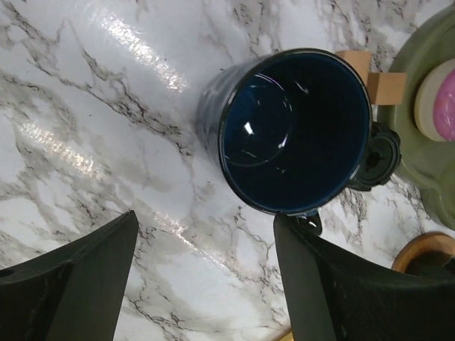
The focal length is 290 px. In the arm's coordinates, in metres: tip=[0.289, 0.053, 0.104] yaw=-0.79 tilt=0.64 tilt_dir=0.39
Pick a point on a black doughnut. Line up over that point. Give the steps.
Black doughnut: at (380, 152)
Where the gripper would land: (178, 175)
Gap right in the image ~ 0.163 m
Gap up in the image ~ 0.015 m
Image right, in the arm's axes = (cos(yaw), sin(yaw)) = (cos(-0.79), sin(-0.79)) = (0.704, -0.710)
Image up, in the arm's axes = (-sin(yaw), cos(yaw)) = (0.710, 0.704)
Move = gap right * image right + gap up * image up = 0.163 * (0.704, -0.710) + 0.015 * (0.710, 0.704) = (0.125, -0.105) m
Goal = tip + move = (0.289, 0.053) + (0.125, -0.105) = (0.414, -0.052) m
Distance to move = sqrt(0.125**2 + (-0.105)**2) = 0.163 m
Lined up already (within 0.02 m)? 0.163 >= 0.02, so no
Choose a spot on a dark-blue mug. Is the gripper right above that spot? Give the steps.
Dark-blue mug: at (298, 126)
Where the gripper would land: (178, 175)
Gap right in the image ~ 0.092 m
Gap up in the image ~ 0.037 m
Image right, in the arm's axes = (cos(yaw), sin(yaw)) = (cos(-0.79), sin(-0.79)) = (0.704, -0.710)
Image up, in the arm's axes = (-sin(yaw), cos(yaw)) = (0.710, 0.704)
Move = gap right * image right + gap up * image up = 0.092 * (0.704, -0.710) + 0.037 * (0.710, 0.704) = (0.091, -0.039) m
Goal = tip + move = (0.289, 0.053) + (0.091, -0.039) = (0.380, 0.014) m
Distance to move = sqrt(0.091**2 + (-0.039)**2) = 0.099 m
Lined up (within 0.02 m)? 0.099 >= 0.02, so no
